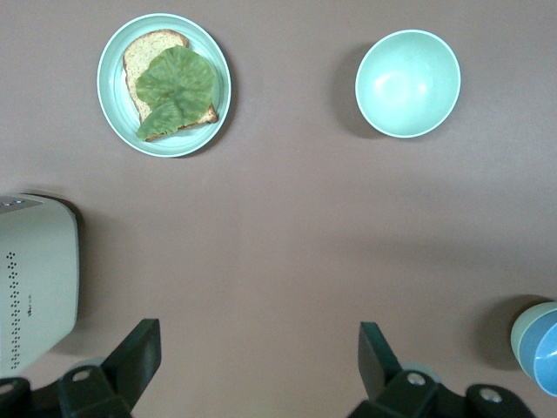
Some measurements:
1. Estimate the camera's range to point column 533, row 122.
approximately 49 cm
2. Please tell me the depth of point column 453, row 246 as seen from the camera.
approximately 53 cm
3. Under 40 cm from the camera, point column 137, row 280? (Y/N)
N
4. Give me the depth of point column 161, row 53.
approximately 48 cm
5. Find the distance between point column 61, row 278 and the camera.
approximately 52 cm
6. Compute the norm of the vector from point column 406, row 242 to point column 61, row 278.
approximately 54 cm
